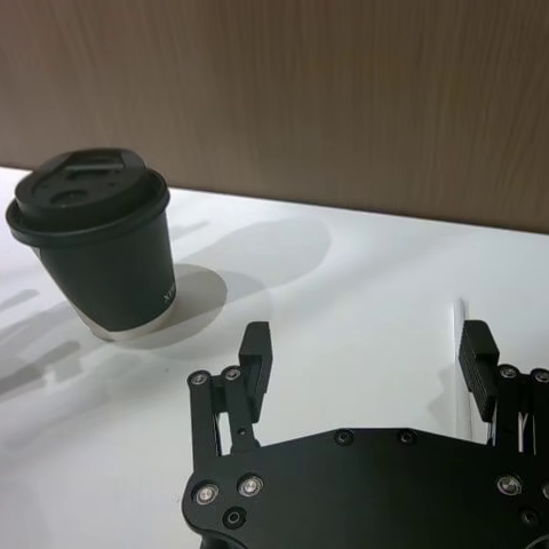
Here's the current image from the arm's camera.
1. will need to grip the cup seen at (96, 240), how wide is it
4.6 in
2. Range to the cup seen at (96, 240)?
9.5 in
